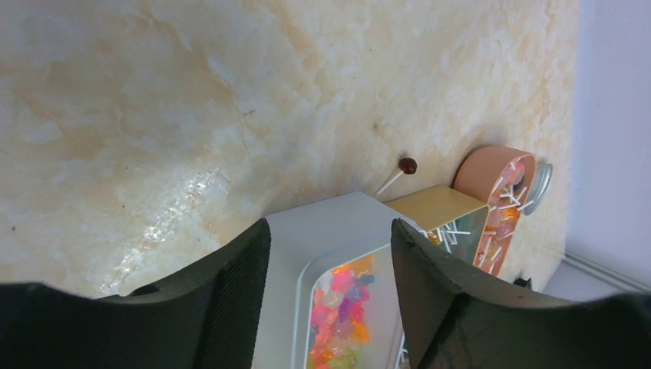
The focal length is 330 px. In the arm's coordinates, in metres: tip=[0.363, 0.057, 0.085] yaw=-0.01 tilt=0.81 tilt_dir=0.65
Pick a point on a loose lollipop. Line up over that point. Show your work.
Loose lollipop: pixel (407, 165)
Where the gripper would land: (256, 180)
Gap right in the image ≈ 0.130 m
Gap up in the image ≈ -0.018 m (measured in the arm's xy plane; from this camera angle, the point appears above the landing spot)
Image right, in the arm's axes = (cos(yaw), sin(yaw)) = (cos(-0.01), sin(-0.01)) = (1.000, -0.010)
Image up, in the arm's axes = (-sin(yaw), cos(yaw)) = (0.010, 1.000)
Move = gap right × image right + gap up × image up = 0.130 × (1.000, -0.010) + (-0.018) × (0.010, 1.000) = (0.130, -0.019) m
Goal = tip + move = (0.363, 0.057) + (0.130, -0.019) = (0.493, 0.038) m
Distance to move = √(0.130² + (-0.019)²) = 0.131 m
Lined up before the move (within 0.02 m)? 0.131 ≥ 0.02, so no
